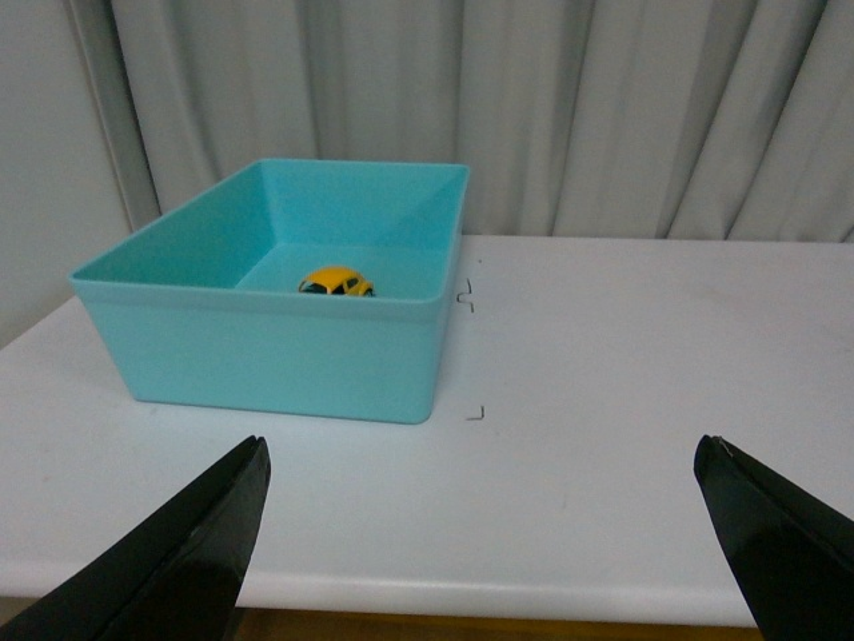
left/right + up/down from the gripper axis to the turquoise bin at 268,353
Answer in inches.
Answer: To line the gripper up with the turquoise bin at 268,353 in its own frame, it should move 4.5 in to the left and 4.8 in down.
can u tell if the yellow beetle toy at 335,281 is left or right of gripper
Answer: Confirmed: left.
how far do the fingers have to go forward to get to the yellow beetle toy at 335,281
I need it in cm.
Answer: Still 37.5 cm.
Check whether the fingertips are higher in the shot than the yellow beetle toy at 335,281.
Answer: No.
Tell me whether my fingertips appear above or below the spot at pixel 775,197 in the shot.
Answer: In the shot, the fingertips are below the spot at pixel 775,197.
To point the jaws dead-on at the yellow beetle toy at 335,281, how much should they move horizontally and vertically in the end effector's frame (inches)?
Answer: The gripper should go 3.7 in to the left and 5.6 in down.
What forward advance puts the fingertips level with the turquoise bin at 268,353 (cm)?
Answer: Approximately 22.2 cm.
